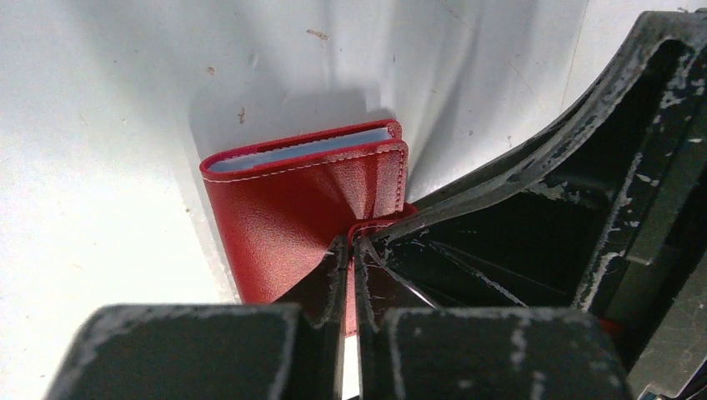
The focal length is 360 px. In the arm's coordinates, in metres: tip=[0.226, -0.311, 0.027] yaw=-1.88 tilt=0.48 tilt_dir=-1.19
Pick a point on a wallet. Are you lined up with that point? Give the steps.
Wallet: at (303, 189)
Where the gripper would land: (336, 221)
Error right in the picture ~ -0.018 m
Error up in the picture ~ 0.031 m
Picture right, in the arm's axes = (cos(yaw), sin(yaw)) = (cos(-1.88), sin(-1.88)) = (-0.304, -0.953)
Picture up, in the arm's axes = (-sin(yaw), cos(yaw)) = (0.953, -0.304)
Move = error right * picture right + error up * picture up = -0.018 * (-0.304, -0.953) + 0.031 * (0.953, -0.304) = (0.035, 0.008) m
Goal = tip + move = (0.226, -0.311) + (0.035, 0.008) = (0.261, -0.303) m
Length of the move = sqrt(0.035**2 + 0.008**2) = 0.036 m
Lined up (within 0.02 m)? 0.036 >= 0.02, so no
